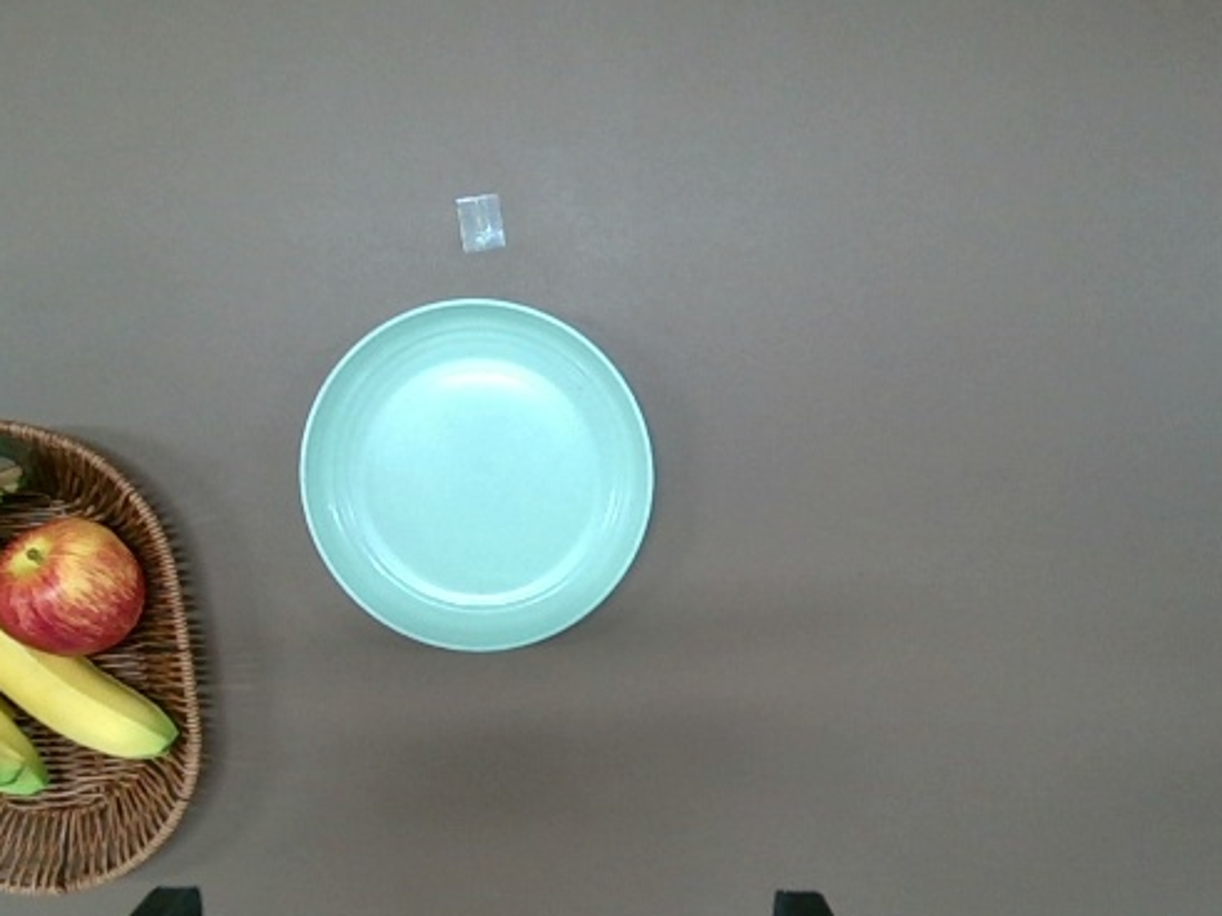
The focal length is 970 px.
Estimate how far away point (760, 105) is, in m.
0.533
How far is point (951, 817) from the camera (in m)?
0.595
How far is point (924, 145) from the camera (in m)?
0.536
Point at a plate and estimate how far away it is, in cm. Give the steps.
Position in the image: (476, 441)
Endpoints: (302, 475), (653, 475)
Size in pixels = 653 - 302 = 351 px
Actual size ~ 19.7 cm
Depth = focal length * actual size / size in pixels = 970 * 19.7 / 351 = 54.4 cm
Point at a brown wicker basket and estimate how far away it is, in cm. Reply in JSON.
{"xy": [105, 810], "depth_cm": 58.5}
